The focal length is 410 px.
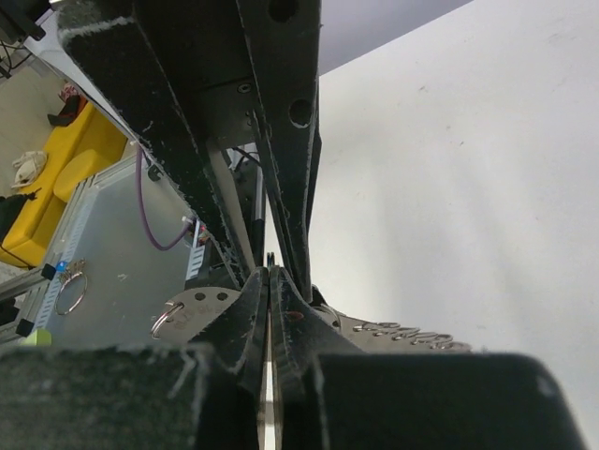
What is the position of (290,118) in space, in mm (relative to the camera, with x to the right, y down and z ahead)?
(-3, -32, 123)

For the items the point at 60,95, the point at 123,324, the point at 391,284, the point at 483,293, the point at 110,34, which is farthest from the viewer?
the point at 60,95

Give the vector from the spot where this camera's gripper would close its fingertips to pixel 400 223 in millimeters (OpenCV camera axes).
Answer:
(124, -21, 318)

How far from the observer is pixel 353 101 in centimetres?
64.3

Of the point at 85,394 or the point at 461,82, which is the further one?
the point at 461,82

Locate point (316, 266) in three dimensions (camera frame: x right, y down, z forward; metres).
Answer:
(0.020, 0.050, 0.489)

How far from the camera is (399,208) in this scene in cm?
48.0

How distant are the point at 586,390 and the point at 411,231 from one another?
20.7cm

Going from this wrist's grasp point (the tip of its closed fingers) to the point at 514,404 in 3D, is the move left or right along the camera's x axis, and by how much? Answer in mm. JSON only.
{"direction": "right", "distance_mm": 27}

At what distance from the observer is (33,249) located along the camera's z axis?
83.96 inches

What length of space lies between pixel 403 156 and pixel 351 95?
185 millimetres

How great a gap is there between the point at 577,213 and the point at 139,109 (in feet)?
1.315

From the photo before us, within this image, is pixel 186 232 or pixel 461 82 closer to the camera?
pixel 461 82

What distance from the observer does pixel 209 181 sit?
0.136m

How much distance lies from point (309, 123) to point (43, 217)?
2519 millimetres

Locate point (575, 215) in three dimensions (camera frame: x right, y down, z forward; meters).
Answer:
(0.250, -0.009, 0.381)

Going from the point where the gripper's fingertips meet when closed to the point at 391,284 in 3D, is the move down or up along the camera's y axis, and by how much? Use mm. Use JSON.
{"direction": "down", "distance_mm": 43}

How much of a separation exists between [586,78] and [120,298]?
69.2cm

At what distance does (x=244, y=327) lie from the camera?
88 millimetres

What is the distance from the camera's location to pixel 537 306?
351 mm

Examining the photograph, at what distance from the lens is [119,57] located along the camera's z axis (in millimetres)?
102

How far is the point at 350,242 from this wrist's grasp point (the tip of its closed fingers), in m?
0.344

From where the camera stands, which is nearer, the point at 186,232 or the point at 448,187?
the point at 448,187

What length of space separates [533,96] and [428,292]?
10.65 inches

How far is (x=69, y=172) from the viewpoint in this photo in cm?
233.5

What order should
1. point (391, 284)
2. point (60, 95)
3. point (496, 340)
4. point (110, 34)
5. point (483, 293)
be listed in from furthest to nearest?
1. point (60, 95)
2. point (391, 284)
3. point (483, 293)
4. point (496, 340)
5. point (110, 34)

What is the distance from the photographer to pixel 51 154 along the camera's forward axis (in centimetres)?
259.3
